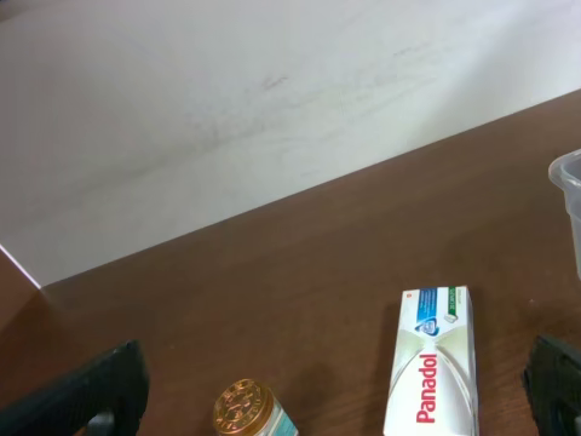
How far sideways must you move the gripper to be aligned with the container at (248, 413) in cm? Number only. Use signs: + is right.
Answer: -5.2
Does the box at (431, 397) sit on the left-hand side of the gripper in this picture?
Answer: No
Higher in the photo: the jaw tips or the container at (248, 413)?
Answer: The jaw tips
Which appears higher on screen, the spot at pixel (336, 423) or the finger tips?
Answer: The finger tips
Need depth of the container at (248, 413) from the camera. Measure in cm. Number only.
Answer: 22.9
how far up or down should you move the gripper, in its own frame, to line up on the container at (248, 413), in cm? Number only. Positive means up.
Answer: -13.1
